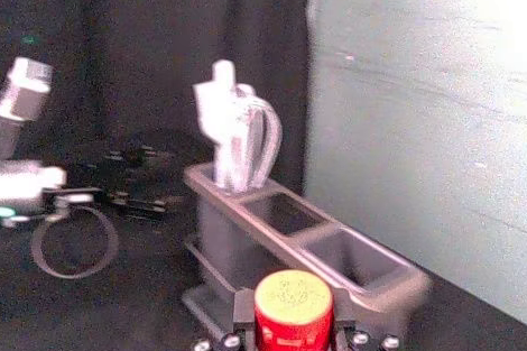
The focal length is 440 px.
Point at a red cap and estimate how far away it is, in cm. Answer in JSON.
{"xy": [293, 299], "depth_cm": 14.2}
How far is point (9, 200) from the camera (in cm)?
45.0
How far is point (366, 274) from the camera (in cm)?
32.5
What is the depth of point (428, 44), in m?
0.811
